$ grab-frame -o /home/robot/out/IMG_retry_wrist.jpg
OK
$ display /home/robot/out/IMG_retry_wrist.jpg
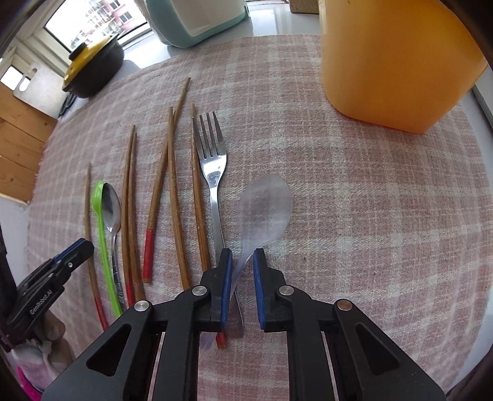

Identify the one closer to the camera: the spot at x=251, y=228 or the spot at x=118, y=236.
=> The spot at x=251, y=228.
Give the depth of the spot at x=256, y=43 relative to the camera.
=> 0.178 meters.
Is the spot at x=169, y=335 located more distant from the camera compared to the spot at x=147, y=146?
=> No.
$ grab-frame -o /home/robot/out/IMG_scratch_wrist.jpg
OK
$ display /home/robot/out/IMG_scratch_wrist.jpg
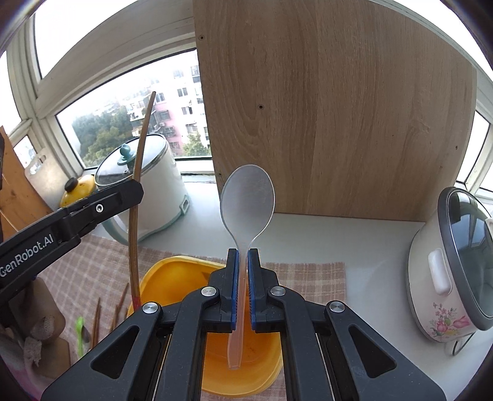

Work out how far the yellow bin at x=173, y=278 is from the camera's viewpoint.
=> 0.184 meters.
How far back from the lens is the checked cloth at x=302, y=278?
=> 0.280 meters.
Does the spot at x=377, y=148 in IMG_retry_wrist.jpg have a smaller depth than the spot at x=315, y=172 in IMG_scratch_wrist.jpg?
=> Yes.
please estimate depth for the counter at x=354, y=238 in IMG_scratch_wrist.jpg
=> 0.317 meters.
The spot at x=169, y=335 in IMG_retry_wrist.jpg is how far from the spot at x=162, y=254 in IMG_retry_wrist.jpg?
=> 0.102 meters.
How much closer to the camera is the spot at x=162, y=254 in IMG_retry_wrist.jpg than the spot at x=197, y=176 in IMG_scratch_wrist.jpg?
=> 0.334 meters.
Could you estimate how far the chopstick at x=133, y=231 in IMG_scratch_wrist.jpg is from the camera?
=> 0.125 meters.
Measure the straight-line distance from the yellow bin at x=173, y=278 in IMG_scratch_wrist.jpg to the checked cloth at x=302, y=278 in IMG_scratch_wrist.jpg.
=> 0.200 meters.
